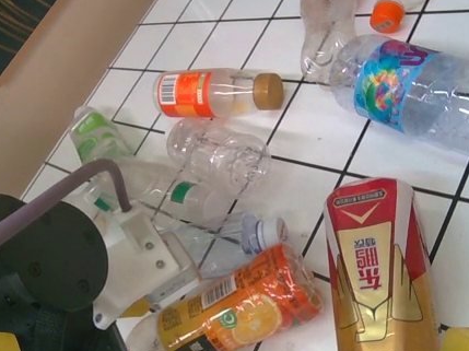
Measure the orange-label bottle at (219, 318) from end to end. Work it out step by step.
Physical size ≈ 12.7 cm
Endpoints: (164, 346), (311, 273)
Apparent size = √((311 - 164)² + (346 - 273)²) = 164 px
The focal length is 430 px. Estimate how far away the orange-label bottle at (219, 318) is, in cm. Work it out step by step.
Depth = focal length · physical size / apparent size = 430 · 12.7 / 164 = 33.3 cm
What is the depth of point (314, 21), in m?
0.46
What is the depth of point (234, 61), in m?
0.58
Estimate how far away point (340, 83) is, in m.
0.39
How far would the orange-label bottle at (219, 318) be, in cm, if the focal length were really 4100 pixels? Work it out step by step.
Depth = focal length · physical size / apparent size = 4100 · 12.7 / 164 = 317.5 cm
